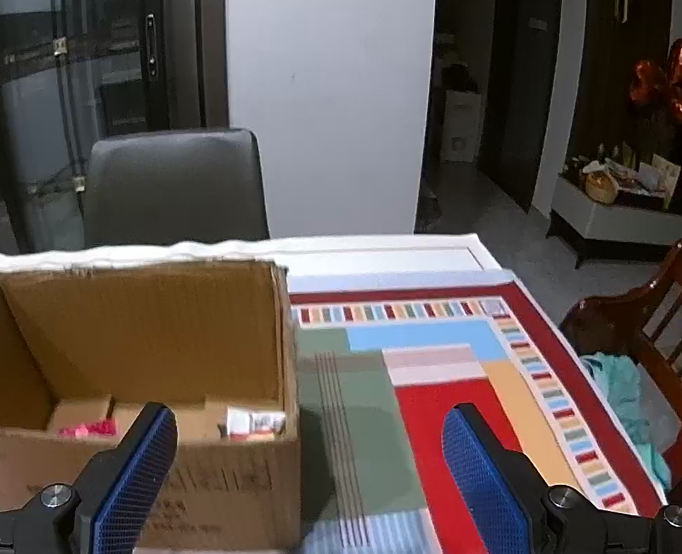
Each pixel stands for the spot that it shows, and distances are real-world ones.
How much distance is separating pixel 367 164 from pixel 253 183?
1.930 ft

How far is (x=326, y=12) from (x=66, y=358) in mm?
1111

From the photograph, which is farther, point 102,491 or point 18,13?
point 18,13

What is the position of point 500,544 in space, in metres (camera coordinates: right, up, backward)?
(0.035, -0.056, -0.075)

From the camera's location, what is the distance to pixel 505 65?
2829 mm

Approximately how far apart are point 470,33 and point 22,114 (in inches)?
125.67

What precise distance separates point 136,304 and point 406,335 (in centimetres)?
28.6

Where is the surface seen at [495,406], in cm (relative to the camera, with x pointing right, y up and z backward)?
(14.8, -12.2, -38.3)

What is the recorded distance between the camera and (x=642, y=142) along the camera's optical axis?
6.627 ft

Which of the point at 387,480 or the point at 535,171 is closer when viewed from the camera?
the point at 387,480

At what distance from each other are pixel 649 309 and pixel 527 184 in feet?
7.33

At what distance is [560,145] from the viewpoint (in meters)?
2.20

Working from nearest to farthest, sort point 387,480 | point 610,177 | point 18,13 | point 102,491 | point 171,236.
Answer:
point 102,491 → point 387,480 → point 171,236 → point 18,13 → point 610,177

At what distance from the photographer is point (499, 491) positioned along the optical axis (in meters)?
0.08

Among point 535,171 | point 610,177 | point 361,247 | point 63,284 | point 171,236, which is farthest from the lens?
point 535,171

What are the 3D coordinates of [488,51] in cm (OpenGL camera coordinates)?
(116.4, 173.0, -290.7)

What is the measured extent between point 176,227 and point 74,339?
0.54 metres

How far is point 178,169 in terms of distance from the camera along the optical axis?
2.604ft

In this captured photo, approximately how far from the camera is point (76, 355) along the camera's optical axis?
1.018ft

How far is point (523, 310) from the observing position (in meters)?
0.52

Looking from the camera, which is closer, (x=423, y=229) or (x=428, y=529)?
(x=428, y=529)

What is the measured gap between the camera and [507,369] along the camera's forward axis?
0.43 metres

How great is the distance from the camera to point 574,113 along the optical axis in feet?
6.61
